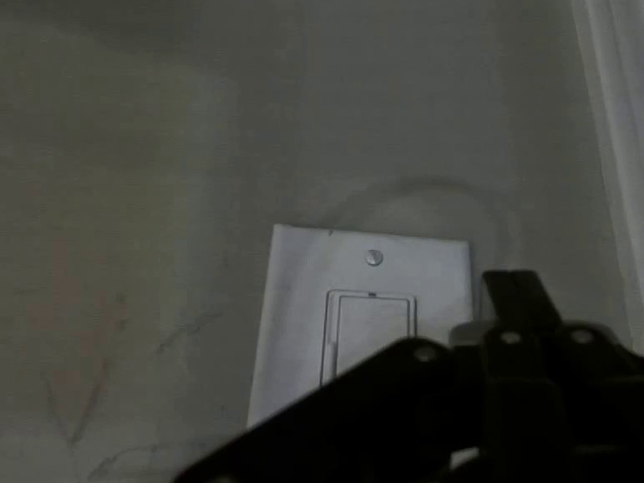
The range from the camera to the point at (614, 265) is 10 inches.
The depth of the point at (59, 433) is 8 inches.
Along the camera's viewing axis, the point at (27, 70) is 11 inches out.
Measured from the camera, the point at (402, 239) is 10 inches away.
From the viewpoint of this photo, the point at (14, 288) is 9 inches away.
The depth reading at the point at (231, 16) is 12 inches.
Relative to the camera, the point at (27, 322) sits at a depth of 9 inches.
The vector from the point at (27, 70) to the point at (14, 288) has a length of 4 inches.
